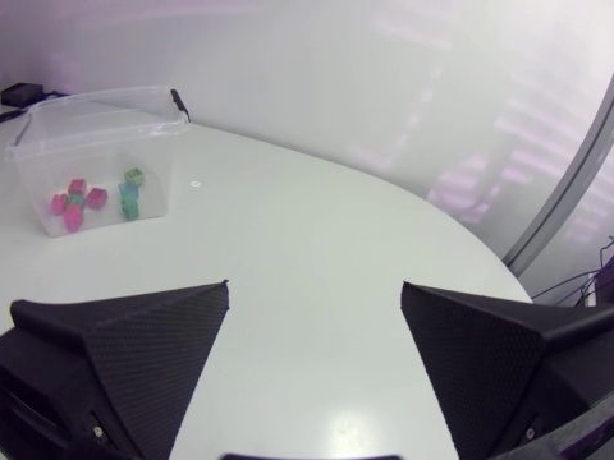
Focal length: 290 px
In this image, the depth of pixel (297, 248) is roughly 481 millimetres.
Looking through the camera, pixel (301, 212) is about 559 millimetres away.
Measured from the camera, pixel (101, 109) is 388 millimetres away.
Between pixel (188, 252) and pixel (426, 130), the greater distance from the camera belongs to pixel (426, 130).
